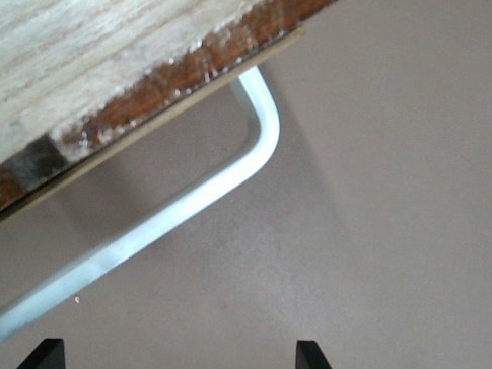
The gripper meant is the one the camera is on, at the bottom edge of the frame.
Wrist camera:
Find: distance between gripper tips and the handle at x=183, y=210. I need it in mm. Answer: 74
